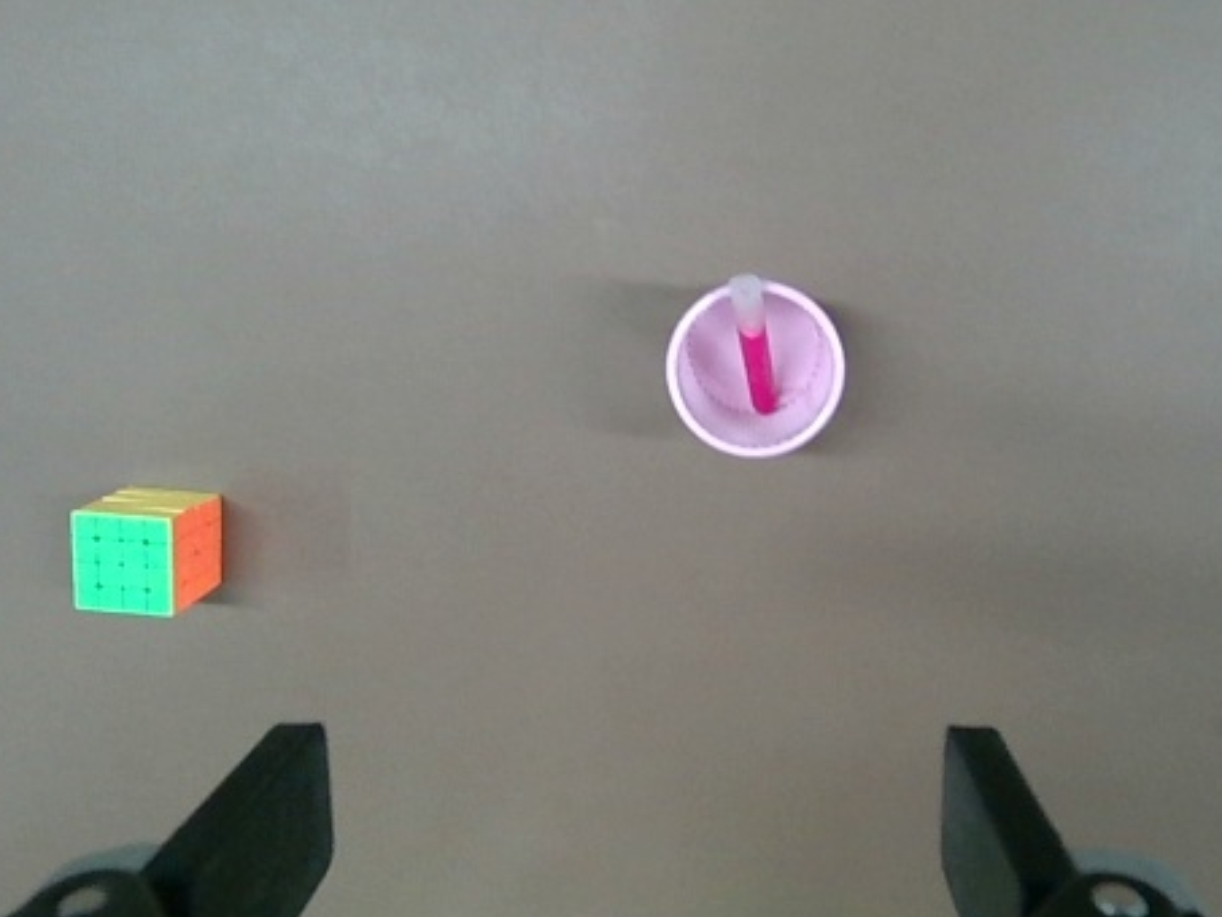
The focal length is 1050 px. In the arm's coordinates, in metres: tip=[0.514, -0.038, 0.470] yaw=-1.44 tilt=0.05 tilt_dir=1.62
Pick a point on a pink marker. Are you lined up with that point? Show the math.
Pink marker: at (745, 289)
Spot straight below the gripper: (730, 433)
Error right in the image ~ 0.012 m
Error up in the image ~ 0.085 m
Image right, in the arm's axes = (cos(yaw), sin(yaw)) = (cos(-1.44), sin(-1.44)) = (0.130, -0.991)
Image up, in the arm's axes = (-sin(yaw), cos(yaw)) = (0.991, 0.130)
Move = error right * image right + error up * image up = 0.012 * (0.130, -0.991) + 0.085 * (0.991, 0.130) = (0.086, -0.001) m
Goal = tip + move = (0.514, -0.038) + (0.086, -0.001) = (0.600, -0.039) m
Length of the move = sqrt(0.086**2 + (-0.001)**2) = 0.086 m
Lined up (within 0.02 m)? 0.086 >= 0.02, so no
